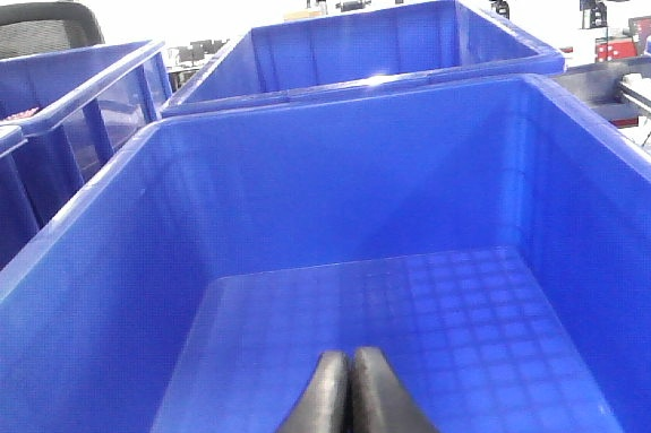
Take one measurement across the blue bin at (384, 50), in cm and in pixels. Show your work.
Physical size ≈ 37.5 cm
Opposite edges: (198, 72), (525, 34)
Size in the image = sqrt((525 - 198)^2 + (72 - 34)^2) = 329 px
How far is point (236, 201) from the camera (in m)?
0.498
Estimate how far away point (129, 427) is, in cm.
35.1
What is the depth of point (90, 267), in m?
0.333
